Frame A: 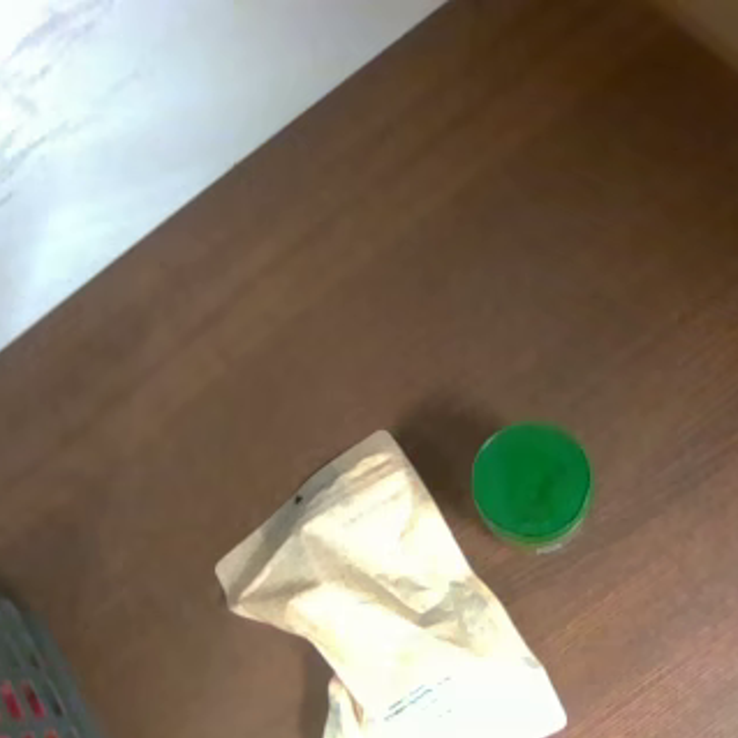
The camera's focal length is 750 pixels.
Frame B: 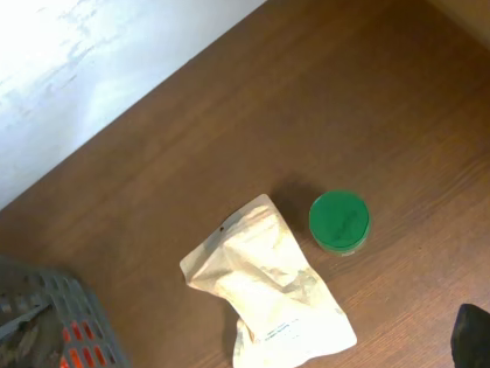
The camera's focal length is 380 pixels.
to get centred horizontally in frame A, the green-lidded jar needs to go left.
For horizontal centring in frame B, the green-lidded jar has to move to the left.
